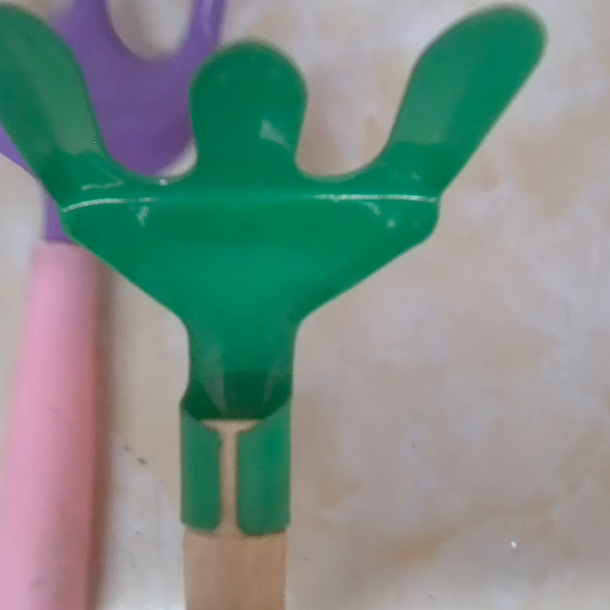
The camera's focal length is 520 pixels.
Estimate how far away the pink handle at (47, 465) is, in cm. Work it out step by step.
Actual size ≈ 2.4 cm
Opposite edges: (1, 460), (94, 470)
Size in pixels = √((94 - 1)² + (470 - 460)²) = 94 px
Depth = focal length · actual size / size in pixels = 520 · 2.4 / 94 = 13.3 cm
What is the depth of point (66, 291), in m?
0.14
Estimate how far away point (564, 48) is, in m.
0.15
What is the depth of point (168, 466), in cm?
14.7
